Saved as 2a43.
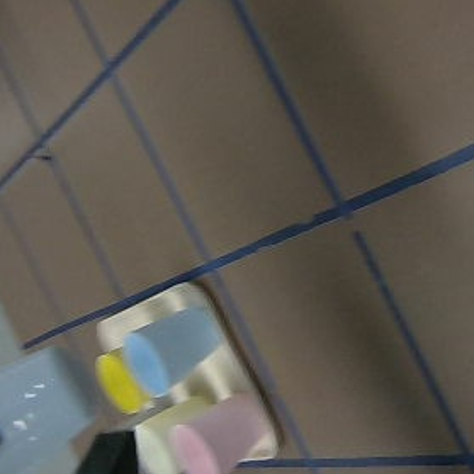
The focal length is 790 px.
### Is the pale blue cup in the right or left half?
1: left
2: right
1

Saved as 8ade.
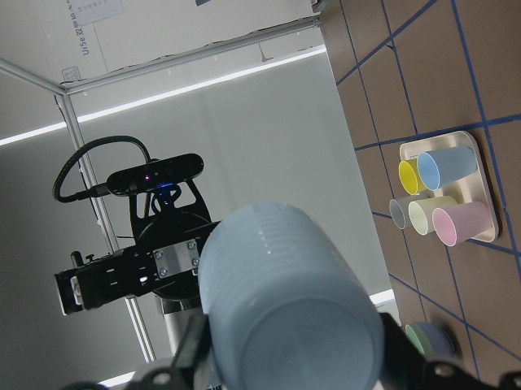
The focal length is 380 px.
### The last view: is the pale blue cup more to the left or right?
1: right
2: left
1

